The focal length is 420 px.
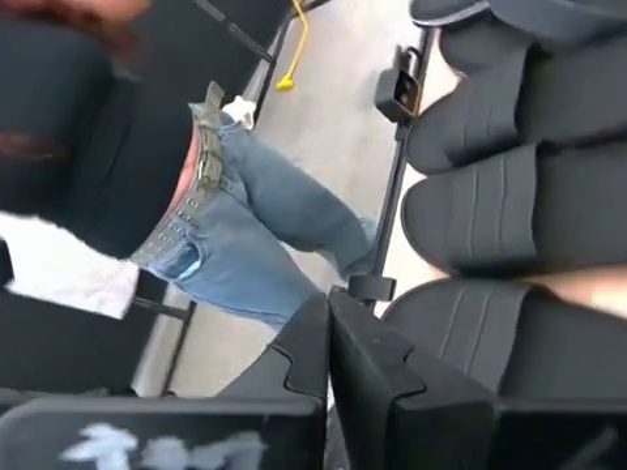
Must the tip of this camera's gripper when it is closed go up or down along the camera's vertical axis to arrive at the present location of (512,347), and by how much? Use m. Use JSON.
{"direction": "down", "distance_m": 0.064}

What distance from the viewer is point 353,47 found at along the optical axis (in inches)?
78.22

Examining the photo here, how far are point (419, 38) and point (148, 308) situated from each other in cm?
220.8

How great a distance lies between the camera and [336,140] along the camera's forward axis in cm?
187.0

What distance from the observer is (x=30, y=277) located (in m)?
1.91

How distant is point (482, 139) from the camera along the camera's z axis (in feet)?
1.20

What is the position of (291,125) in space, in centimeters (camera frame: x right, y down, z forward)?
(-11.3, -55.1, 214.3)

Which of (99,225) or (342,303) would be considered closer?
(342,303)

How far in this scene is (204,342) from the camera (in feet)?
7.05

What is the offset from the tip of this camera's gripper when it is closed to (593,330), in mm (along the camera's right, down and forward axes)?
(187, 46, 189)

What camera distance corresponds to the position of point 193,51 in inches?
91.92

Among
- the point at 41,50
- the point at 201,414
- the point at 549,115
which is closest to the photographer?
the point at 201,414

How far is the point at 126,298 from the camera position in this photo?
224.3cm

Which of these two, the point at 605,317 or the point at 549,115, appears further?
the point at 549,115

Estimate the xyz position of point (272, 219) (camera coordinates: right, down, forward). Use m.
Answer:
(-0.091, -0.032, 0.917)

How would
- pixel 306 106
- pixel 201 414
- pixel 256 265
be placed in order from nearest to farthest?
1. pixel 201 414
2. pixel 256 265
3. pixel 306 106

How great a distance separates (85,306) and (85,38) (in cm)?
182.0

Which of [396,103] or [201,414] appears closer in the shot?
[201,414]

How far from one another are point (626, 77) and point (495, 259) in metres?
0.17

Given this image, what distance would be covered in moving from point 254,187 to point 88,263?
163.0 centimetres

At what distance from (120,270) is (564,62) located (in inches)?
88.65

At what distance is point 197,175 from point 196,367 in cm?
165.6

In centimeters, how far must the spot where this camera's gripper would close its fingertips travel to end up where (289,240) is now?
87.0

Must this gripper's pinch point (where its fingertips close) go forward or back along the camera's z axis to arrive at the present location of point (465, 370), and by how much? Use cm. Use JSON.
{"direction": "forward", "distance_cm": 20.0}

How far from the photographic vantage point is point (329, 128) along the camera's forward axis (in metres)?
1.92

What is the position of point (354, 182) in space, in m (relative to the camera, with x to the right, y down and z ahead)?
(0.161, -0.211, 1.711)

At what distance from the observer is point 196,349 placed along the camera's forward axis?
7.154 ft
